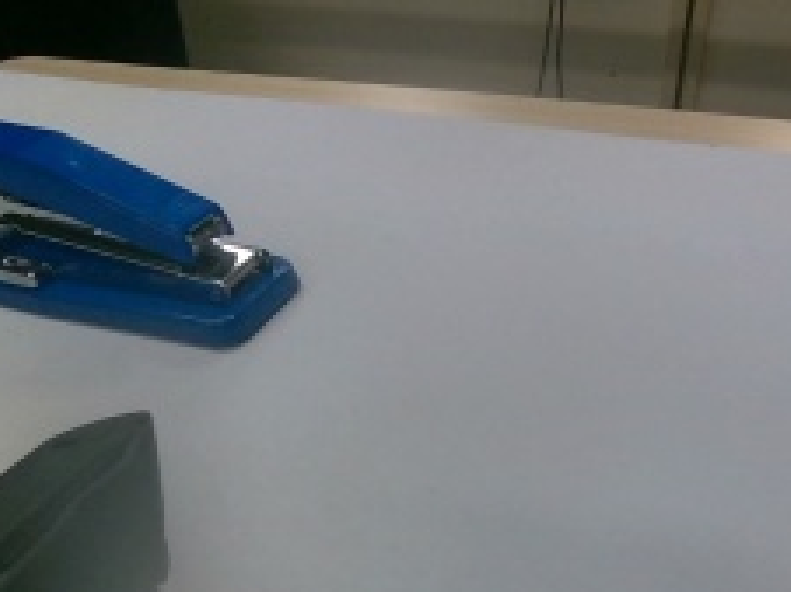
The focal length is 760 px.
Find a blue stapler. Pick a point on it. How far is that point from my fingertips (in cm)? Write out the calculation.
Where the fingertips would meet: at (503, 435), depth ≈ 11.2 cm
Blue stapler: at (106, 250), depth ≈ 27.4 cm
Ahead = object depth − fingertip depth = 27.4 − 11.2 = 16.2 cm
Right of the fingertips ≈ -13.0 cm
Down from the fingertips ≈ -5.7 cm
Distance = √(ahead² + right² + down²) = √(16.2² + (-13.0)² + (-5.7)²) = 21.5 cm
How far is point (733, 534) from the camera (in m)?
0.191
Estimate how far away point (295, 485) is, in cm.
21.2
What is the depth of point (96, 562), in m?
0.075
